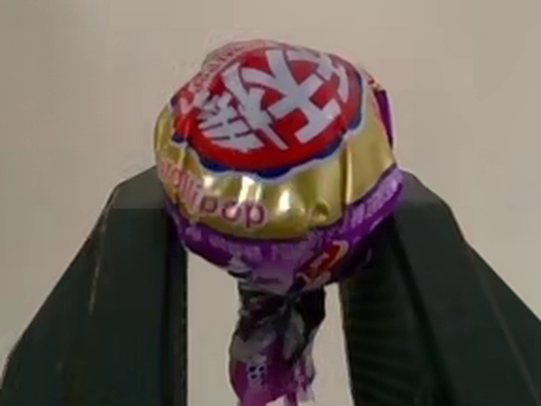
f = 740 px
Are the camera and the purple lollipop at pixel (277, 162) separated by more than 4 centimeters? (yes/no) Yes
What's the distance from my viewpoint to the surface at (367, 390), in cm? 8.1
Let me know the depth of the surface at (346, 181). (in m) 0.073
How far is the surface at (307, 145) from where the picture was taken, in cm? 7.2
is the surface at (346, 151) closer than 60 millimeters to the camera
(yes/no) No
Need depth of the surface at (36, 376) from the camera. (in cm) 6.4
